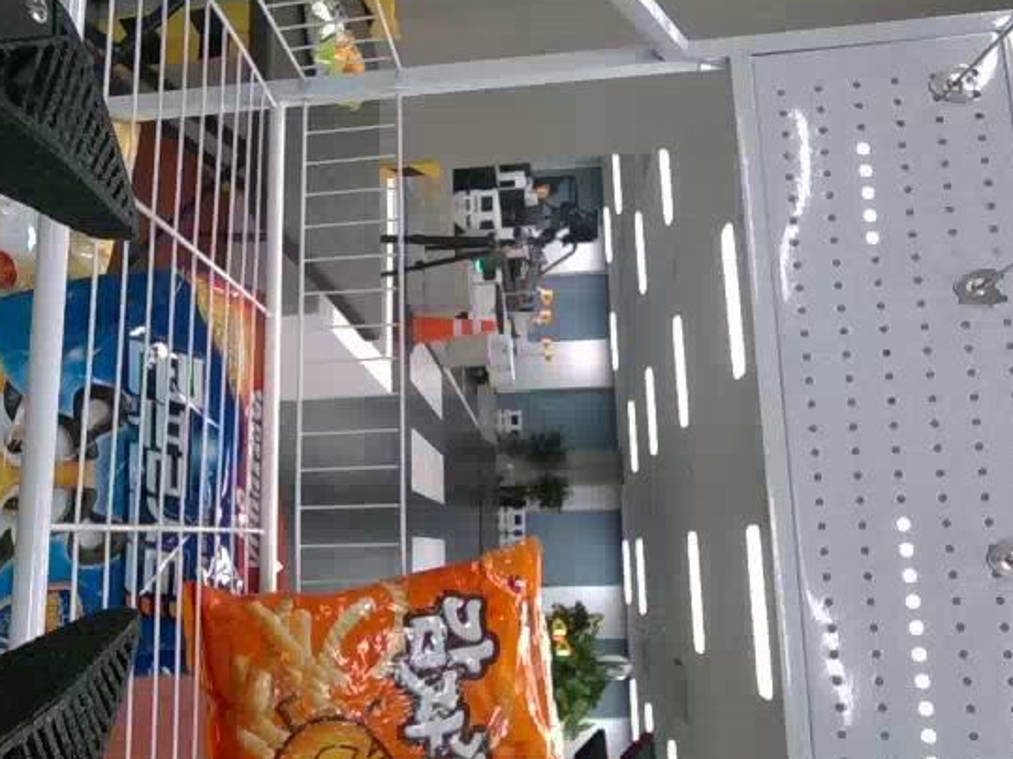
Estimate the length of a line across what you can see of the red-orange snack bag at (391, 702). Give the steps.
Physical size ≈ 21.0 cm
Edge pixels: (208, 730), (550, 679)
Size in pixels = √((550 − 208)² + (730 − 679)²) = 346 px
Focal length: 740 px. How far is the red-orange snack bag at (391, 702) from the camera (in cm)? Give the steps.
Distance = focal length × physical size / size in pixels = 740 × 21.0 / 346 = 44.9 cm
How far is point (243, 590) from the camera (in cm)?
50.7
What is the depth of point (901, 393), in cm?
47.7
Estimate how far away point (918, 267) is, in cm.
48.6
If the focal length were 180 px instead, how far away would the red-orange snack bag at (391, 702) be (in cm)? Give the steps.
Distance = focal length × physical size / size in pixels = 180 × 21.0 / 346 = 10.9 cm
